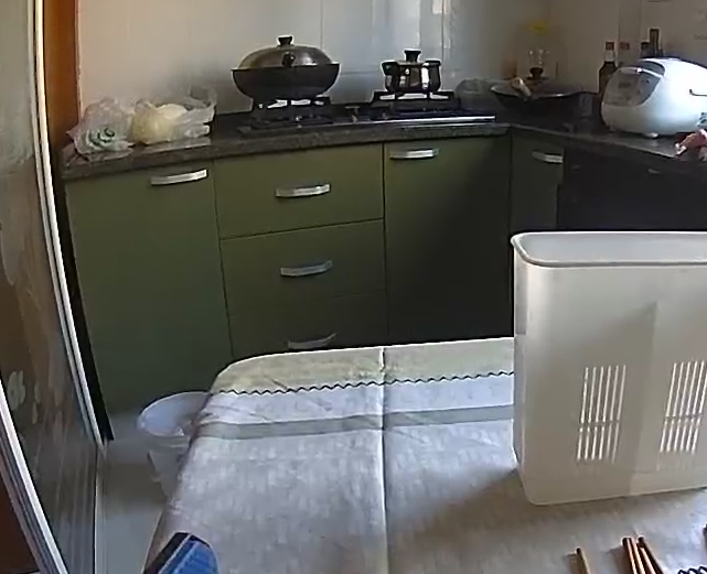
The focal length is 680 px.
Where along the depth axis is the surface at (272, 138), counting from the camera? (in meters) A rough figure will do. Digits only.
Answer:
1.76
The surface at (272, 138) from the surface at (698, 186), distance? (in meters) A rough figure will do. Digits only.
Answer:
1.06
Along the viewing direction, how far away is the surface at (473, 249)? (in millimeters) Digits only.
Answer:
2020
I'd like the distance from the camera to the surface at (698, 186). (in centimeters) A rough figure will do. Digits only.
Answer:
122
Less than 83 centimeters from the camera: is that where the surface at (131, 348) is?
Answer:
No
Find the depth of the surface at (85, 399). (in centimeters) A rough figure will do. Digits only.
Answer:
171
